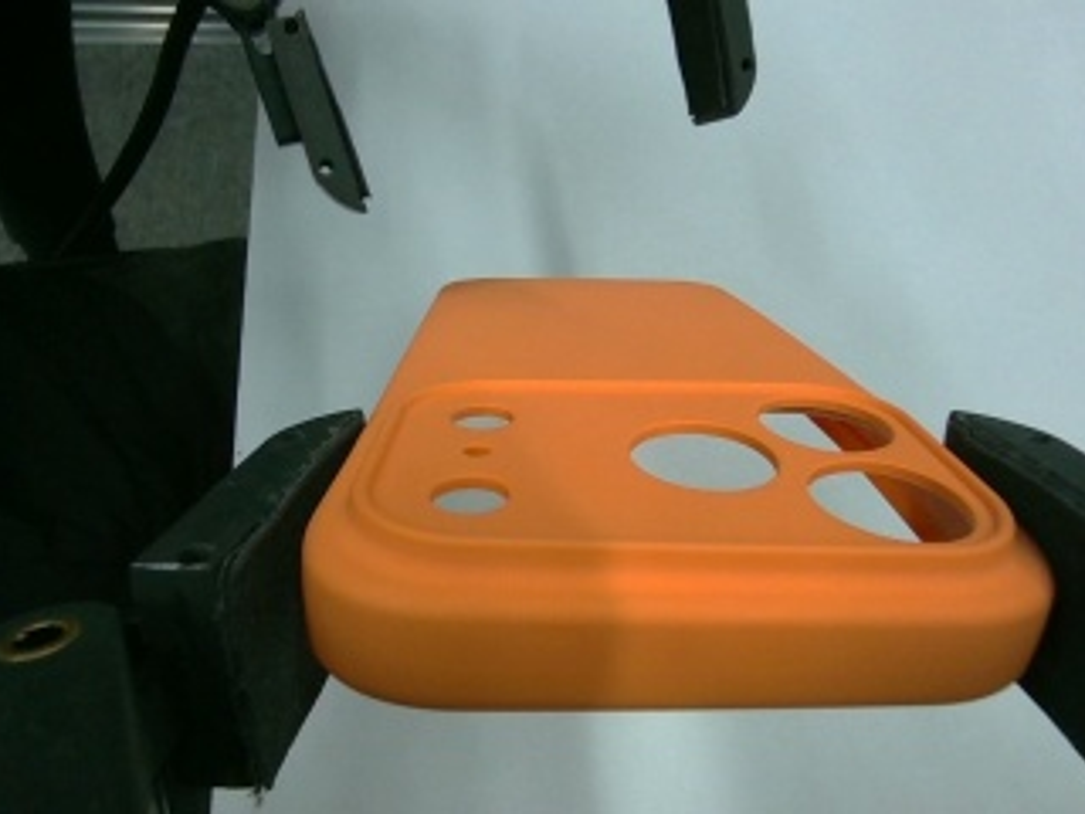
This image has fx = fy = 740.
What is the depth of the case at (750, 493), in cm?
7.6
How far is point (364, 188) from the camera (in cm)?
15.9
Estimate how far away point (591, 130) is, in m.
0.328
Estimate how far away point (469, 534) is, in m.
0.065
